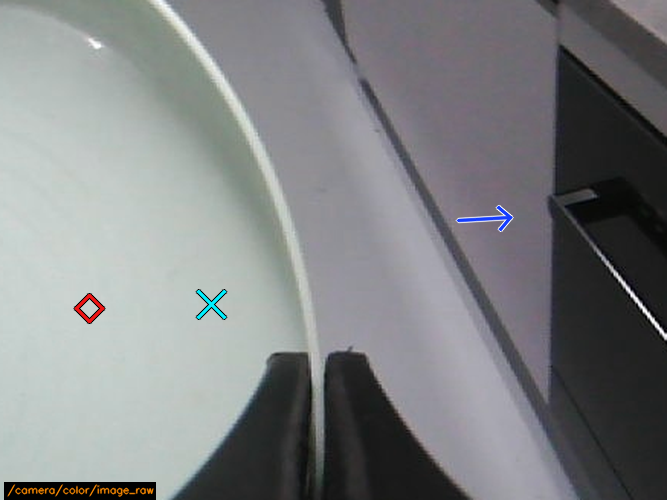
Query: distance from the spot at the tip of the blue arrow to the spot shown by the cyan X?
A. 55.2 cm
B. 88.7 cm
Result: B
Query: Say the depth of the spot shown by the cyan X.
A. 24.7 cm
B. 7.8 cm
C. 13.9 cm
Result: C
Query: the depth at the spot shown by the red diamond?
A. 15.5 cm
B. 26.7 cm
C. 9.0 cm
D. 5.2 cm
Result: A
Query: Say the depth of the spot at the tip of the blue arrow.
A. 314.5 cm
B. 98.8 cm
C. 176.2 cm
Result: B
